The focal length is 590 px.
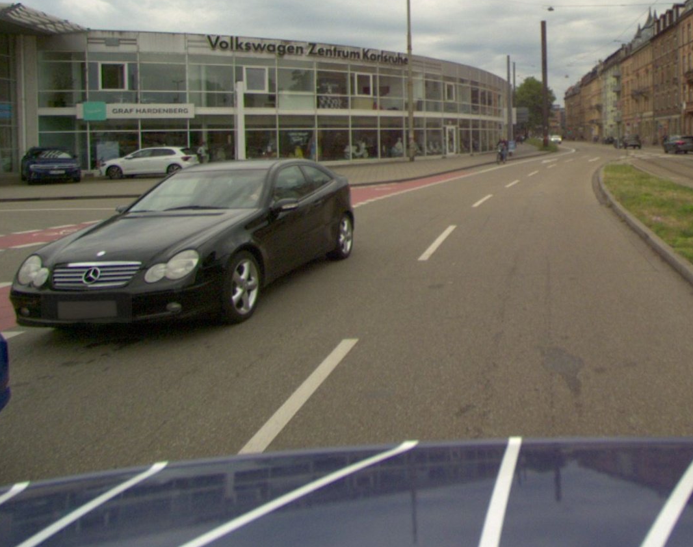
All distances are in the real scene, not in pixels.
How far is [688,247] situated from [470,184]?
48.8 ft

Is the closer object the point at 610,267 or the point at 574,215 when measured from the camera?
the point at 610,267

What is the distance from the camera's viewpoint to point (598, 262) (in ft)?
23.8

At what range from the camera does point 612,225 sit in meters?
9.89

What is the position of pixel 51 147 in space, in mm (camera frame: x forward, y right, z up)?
(30156, -12361, 5846)

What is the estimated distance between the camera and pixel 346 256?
861cm

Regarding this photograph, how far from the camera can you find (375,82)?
120 ft

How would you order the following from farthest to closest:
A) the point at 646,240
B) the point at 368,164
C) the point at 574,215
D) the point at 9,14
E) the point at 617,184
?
1. the point at 368,164
2. the point at 9,14
3. the point at 617,184
4. the point at 574,215
5. the point at 646,240

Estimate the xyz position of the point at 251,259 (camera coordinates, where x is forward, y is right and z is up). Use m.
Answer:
(5.96, -0.78, 0.16)

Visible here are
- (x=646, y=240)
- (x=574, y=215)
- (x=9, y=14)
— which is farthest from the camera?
(x=9, y=14)

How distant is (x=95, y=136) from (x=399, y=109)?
16842 mm

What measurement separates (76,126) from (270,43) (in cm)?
1014

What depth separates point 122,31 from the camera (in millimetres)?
31828

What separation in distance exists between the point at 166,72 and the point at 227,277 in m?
33.9

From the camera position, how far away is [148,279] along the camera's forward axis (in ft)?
17.4

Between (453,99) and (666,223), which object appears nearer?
(666,223)

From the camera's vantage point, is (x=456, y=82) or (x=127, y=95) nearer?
(x=127, y=95)

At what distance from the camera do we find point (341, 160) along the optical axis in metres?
38.8

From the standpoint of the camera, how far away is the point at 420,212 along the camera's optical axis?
13901 millimetres

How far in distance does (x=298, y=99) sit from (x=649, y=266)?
30.1m

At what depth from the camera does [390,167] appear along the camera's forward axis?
33357mm

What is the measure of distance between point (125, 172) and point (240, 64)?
8591 millimetres

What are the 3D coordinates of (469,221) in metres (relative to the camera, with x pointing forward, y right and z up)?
(11.77, 2.47, 0.97)
